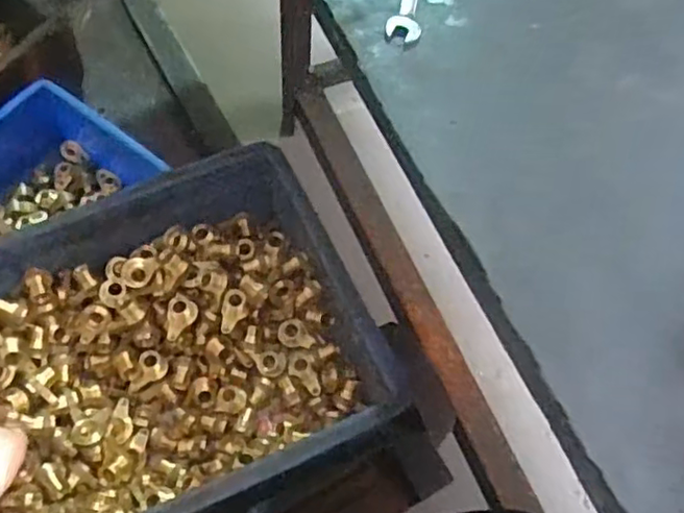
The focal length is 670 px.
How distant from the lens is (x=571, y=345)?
41.7cm

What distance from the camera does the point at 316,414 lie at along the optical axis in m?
0.661

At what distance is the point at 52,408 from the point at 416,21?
489 millimetres

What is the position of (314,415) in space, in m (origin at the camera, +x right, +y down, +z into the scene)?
(-0.028, 0.157, 0.661)

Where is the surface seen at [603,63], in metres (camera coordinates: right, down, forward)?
(0.208, -0.154, 0.550)

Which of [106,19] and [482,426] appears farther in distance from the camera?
[106,19]

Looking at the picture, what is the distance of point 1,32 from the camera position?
1.045 metres

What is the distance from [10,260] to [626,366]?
547mm

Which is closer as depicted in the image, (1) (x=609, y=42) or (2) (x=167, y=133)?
(1) (x=609, y=42)

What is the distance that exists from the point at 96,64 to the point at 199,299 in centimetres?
57.8

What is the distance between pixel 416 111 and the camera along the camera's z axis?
1.710ft

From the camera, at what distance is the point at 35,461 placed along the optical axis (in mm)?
609

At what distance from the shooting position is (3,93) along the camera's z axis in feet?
2.955

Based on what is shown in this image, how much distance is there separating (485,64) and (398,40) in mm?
72

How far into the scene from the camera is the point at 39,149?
98.9 cm

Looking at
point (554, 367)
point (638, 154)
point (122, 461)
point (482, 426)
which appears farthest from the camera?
point (482, 426)

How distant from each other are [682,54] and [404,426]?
511 millimetres

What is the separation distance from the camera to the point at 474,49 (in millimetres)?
547

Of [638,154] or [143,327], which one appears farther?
[143,327]

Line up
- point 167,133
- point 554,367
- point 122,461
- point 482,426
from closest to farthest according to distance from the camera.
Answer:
point 554,367 < point 122,461 < point 482,426 < point 167,133

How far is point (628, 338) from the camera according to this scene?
422mm

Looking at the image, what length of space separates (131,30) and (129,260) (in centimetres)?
57.4

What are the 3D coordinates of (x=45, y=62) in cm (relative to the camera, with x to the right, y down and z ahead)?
(-42.7, -28.0, 94.3)
